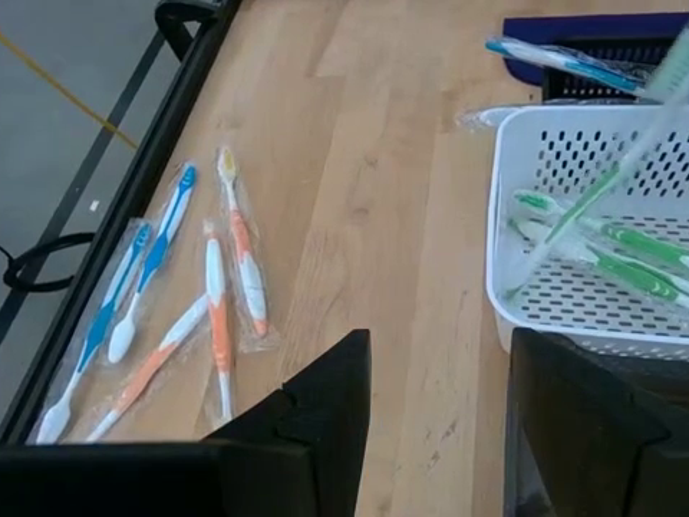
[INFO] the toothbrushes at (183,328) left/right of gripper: left
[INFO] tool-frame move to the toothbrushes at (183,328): 16.8 cm left, 10.7 cm down and 20.9 cm forward
